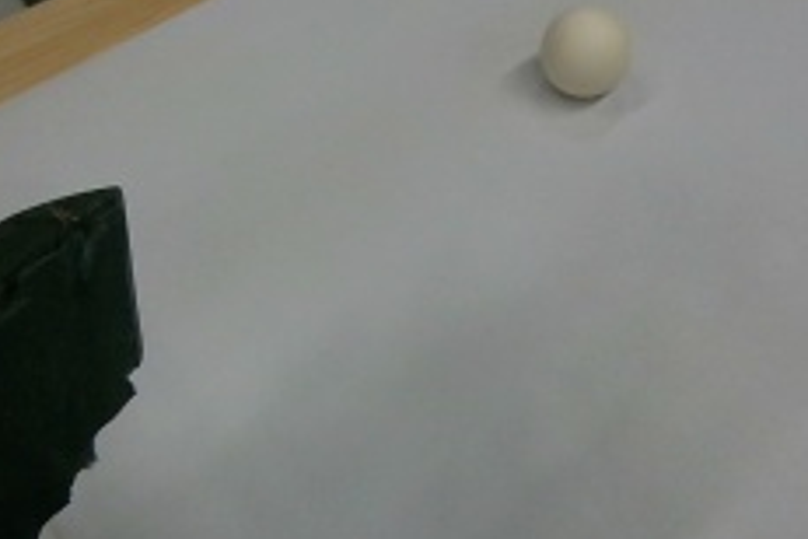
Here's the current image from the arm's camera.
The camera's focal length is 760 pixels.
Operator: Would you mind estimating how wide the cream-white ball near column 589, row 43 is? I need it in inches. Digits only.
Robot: 1.4
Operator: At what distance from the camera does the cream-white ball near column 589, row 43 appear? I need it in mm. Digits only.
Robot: 326
